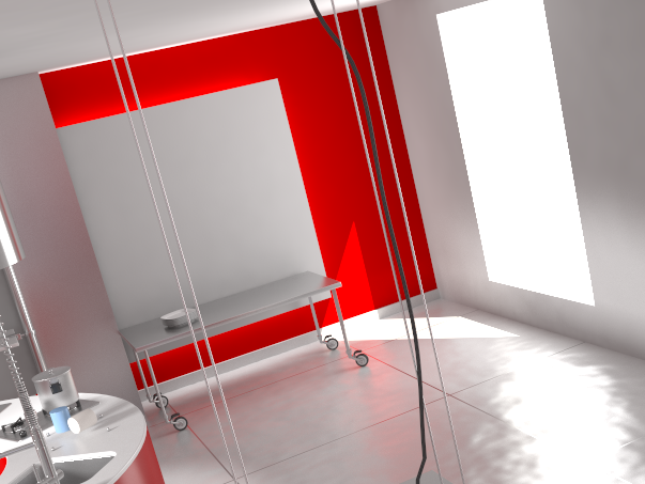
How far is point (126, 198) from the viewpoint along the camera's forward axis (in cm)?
721

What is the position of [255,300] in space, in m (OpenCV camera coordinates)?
(-0.50, 0.44, 7.10)

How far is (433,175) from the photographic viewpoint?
7.97m

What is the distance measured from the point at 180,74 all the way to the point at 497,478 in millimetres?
4228

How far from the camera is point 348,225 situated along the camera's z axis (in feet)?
26.8

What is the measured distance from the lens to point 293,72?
789cm

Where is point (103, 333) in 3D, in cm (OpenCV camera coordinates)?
(-161, 68, 716)

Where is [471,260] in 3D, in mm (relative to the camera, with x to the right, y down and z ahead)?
(1225, 148, 7761)

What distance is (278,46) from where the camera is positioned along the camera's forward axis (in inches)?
308

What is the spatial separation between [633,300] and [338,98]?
326 centimetres

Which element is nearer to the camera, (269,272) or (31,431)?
(31,431)

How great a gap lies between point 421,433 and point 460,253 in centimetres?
697

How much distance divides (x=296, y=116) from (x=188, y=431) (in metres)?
2.75

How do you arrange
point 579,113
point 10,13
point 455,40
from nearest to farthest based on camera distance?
1. point 10,13
2. point 579,113
3. point 455,40

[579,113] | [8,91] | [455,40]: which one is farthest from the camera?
[455,40]

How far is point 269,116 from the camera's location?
753cm

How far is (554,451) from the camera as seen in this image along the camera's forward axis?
4958 mm

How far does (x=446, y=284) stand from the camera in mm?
8334

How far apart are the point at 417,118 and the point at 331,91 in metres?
0.75

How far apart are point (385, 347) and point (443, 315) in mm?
743

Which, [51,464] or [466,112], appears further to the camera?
[466,112]

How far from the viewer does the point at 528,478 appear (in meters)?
4.74

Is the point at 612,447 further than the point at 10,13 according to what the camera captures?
Yes
